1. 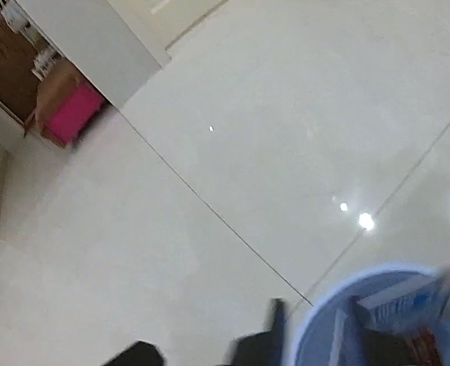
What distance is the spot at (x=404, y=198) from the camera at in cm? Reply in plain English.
63.9 cm from the camera.
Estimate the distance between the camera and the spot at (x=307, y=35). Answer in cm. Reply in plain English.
Roughly 122.8 cm.
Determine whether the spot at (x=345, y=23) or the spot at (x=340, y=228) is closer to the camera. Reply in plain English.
The spot at (x=340, y=228) is the nearer one.
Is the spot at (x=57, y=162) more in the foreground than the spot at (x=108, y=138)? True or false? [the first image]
false
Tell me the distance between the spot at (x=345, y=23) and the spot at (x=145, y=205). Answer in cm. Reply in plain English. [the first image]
Roughly 97.0 cm.
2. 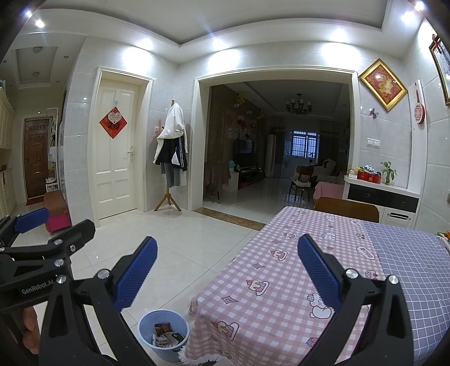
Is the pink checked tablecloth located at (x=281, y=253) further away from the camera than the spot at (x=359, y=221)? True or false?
false
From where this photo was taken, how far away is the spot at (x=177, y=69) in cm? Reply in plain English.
It's roughly 239.7 cm from the lens.
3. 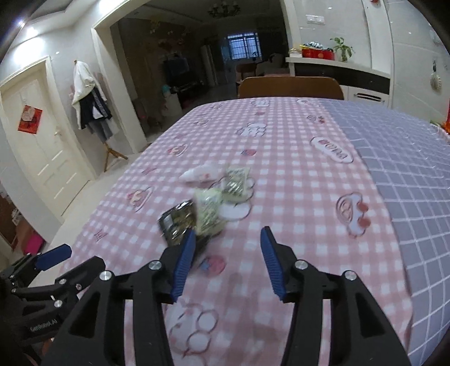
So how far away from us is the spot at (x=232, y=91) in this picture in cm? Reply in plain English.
Maybe 410.7 cm.
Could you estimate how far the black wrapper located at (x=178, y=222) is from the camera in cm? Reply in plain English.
Estimated at 19.2 cm.
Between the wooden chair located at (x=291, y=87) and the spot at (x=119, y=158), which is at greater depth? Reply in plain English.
I think the spot at (x=119, y=158).
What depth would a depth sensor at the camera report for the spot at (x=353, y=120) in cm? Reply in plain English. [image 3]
The depth is 34.7 cm.
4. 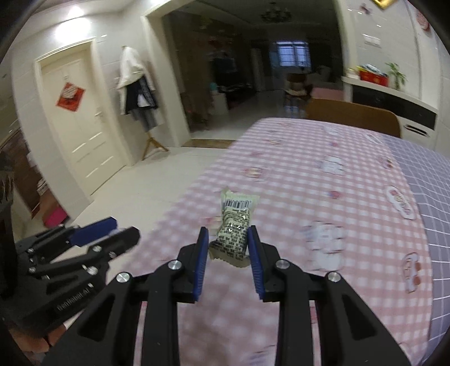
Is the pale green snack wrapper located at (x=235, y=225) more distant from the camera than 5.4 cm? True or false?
true
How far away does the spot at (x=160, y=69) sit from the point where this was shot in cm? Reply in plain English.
Roughly 173.5 cm from the viewpoint.
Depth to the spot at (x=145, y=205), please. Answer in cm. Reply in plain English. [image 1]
Somewhere near 113.6 cm.
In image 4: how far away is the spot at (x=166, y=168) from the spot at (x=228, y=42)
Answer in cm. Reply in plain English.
Looks like 403.2 cm.
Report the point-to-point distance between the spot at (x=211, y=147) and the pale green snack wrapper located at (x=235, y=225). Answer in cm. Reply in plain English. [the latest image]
~216.3 cm
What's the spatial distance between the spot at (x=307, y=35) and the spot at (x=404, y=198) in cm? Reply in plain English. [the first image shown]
It comes to 84.8 cm.
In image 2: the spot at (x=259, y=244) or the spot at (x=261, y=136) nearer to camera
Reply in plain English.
The spot at (x=259, y=244) sits closer.
